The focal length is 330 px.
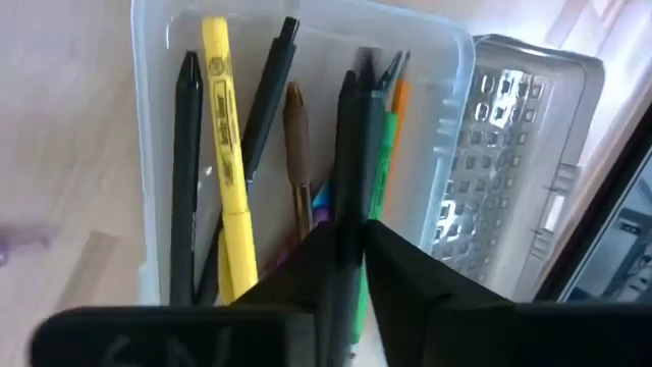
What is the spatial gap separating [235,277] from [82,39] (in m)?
0.09

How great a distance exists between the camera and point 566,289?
0.34 m

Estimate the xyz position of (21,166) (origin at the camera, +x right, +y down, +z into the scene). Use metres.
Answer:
(-0.099, -0.005, 0.107)

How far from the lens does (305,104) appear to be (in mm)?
144

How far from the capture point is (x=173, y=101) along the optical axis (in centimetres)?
12.1

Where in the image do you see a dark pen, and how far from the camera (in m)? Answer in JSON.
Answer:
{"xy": [346, 153], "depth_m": 0.107}

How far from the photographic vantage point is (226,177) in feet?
0.38

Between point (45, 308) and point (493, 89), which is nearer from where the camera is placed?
point (45, 308)

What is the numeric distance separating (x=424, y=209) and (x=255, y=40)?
133 millimetres

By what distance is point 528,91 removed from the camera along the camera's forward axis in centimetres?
21.0

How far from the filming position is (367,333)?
21.5 centimetres

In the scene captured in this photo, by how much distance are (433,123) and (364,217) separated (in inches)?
3.80

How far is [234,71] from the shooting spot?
0.419 feet

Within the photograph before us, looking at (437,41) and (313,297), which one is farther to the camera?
(437,41)

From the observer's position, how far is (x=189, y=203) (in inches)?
5.05

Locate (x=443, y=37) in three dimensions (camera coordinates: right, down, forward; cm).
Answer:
(5.9, -7.3, 16.4)

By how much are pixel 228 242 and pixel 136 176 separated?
0.143 ft

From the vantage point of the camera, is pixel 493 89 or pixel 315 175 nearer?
pixel 315 175
